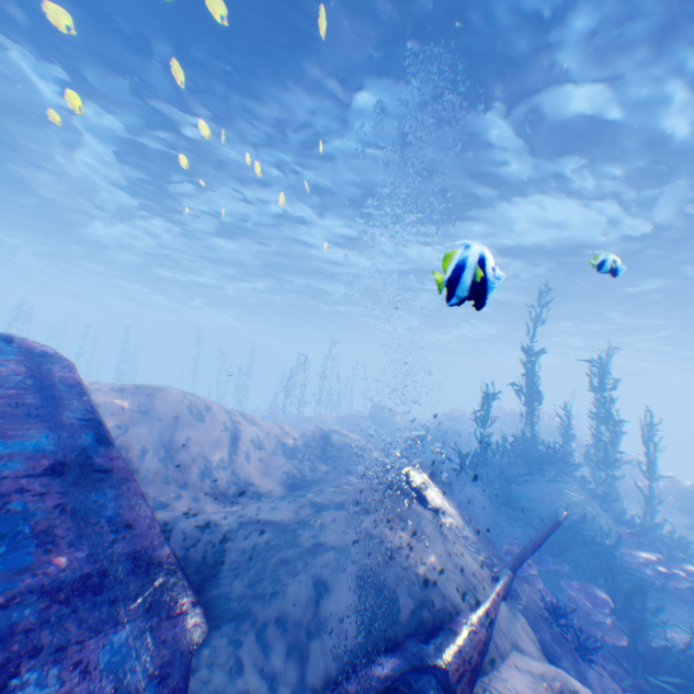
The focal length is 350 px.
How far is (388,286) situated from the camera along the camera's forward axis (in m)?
28.1

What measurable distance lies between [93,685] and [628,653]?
31.1 feet

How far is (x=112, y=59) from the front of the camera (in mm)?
10653

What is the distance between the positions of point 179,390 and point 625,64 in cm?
1380

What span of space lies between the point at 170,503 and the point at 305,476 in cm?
326

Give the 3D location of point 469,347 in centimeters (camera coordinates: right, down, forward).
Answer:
(1727, 2, 4926)

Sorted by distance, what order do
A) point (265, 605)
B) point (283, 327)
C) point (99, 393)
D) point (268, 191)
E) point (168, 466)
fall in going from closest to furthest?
point (265, 605) → point (168, 466) → point (99, 393) → point (268, 191) → point (283, 327)

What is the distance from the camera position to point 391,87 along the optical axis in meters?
10.2

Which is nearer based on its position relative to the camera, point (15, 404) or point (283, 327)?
point (15, 404)

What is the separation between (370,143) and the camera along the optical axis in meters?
12.6

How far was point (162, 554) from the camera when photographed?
4275mm

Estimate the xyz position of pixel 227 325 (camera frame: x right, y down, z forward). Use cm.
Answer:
(-2032, -370, 5976)

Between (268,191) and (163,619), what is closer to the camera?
(163,619)

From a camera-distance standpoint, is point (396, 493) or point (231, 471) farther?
point (231, 471)

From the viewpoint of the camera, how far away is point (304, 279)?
95.6 feet

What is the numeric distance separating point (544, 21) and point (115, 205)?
2181 cm

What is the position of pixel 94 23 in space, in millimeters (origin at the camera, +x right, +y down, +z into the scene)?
(-6856, -8789, 9589)

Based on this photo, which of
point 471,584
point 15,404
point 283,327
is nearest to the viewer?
point 15,404

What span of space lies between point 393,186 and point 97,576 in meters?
15.3

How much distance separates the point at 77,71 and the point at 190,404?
11.6 meters

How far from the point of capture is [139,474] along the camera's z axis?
21.7 feet

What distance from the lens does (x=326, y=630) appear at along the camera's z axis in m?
4.04

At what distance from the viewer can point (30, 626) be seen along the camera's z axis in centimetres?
312
